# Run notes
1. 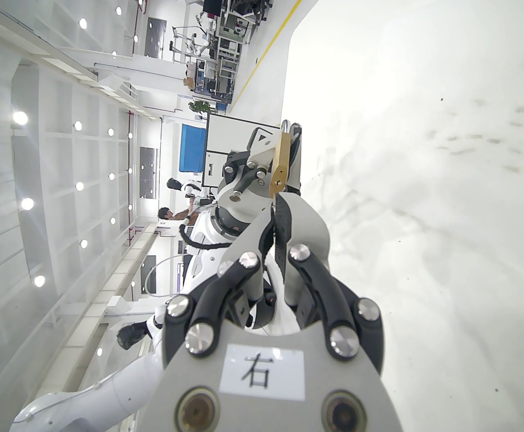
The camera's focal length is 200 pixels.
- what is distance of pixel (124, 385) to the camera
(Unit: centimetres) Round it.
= 35
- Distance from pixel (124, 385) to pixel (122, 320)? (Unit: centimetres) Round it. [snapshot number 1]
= 556
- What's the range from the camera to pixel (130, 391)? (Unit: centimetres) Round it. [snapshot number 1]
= 35
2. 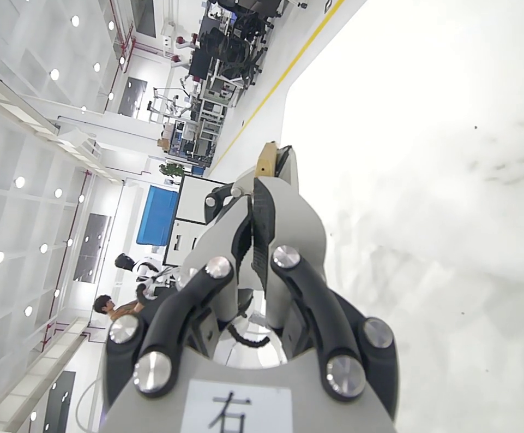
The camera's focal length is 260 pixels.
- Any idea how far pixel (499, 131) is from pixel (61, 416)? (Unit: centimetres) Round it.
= 837
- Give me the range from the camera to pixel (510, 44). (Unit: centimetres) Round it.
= 20
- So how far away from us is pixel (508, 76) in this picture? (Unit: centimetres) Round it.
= 20
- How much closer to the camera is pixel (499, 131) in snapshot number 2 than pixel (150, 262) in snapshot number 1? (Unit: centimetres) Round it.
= 591
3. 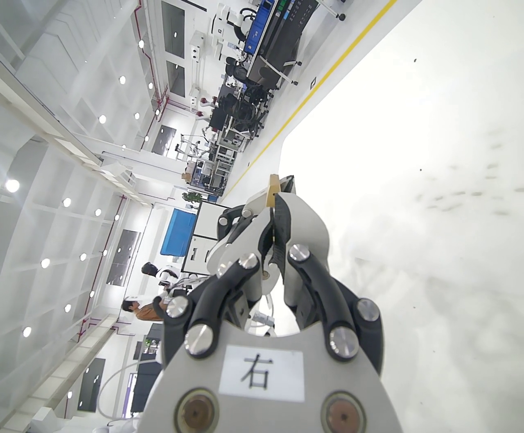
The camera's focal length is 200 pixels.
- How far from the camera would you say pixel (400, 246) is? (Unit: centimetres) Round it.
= 24
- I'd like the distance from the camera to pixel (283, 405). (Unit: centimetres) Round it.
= 5
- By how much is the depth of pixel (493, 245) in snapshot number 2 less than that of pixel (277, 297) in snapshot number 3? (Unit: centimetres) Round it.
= 34
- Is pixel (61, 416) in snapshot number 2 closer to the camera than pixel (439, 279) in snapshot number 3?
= No.
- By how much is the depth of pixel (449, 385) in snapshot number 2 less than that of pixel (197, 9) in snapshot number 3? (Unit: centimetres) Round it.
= 435
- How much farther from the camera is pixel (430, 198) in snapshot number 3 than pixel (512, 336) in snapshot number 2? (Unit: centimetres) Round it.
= 3
